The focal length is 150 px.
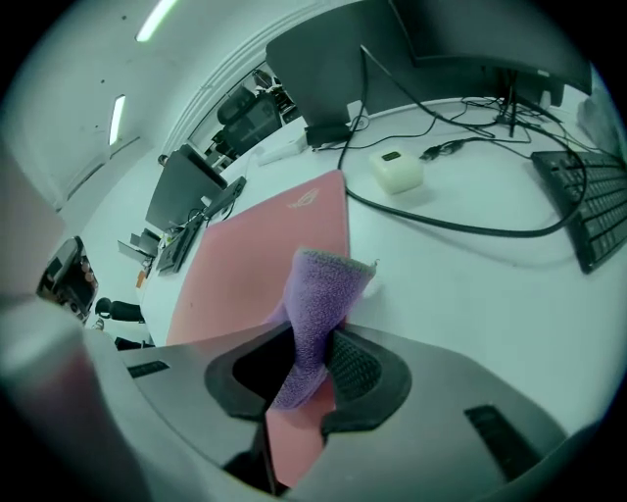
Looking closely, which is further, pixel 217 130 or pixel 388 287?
pixel 217 130

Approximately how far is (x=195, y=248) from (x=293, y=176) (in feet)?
1.31

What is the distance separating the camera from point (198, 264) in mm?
326

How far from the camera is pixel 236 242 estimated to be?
266 millimetres

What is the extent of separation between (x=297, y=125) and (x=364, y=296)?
813 millimetres

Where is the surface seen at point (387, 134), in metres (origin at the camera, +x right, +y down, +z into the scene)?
(0.138, -0.209, 0.215)

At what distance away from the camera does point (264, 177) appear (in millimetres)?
385

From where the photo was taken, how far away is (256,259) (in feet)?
0.70

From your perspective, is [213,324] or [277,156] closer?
[213,324]

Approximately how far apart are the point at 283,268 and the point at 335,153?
24.0 cm

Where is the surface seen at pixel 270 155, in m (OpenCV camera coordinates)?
(-0.127, -0.288, 0.406)

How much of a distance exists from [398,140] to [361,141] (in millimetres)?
70

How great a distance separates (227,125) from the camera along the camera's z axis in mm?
832

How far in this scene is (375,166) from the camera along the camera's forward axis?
14.8 centimetres

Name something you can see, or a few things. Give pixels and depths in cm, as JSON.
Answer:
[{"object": "cloth", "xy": [320, 289], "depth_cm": 8.6}]

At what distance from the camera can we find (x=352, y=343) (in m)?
0.07

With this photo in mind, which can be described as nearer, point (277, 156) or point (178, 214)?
point (277, 156)

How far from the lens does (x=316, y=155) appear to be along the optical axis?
294 millimetres
